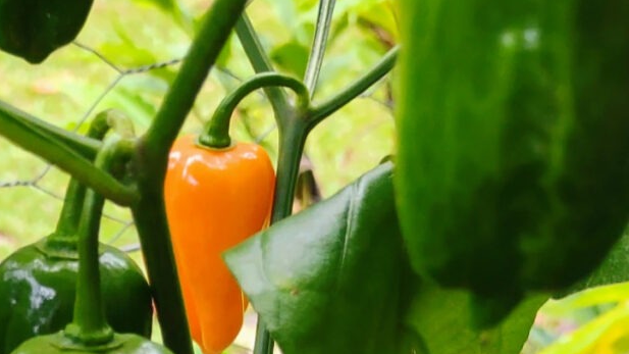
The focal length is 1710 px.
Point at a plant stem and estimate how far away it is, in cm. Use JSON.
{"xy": [263, 335], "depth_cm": 44.7}
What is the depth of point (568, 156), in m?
0.298
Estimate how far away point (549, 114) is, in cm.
29.8
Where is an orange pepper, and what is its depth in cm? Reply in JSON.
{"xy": [214, 229], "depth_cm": 45.8}
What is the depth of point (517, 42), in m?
0.298
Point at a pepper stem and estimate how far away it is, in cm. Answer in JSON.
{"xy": [91, 255], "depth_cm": 36.6}
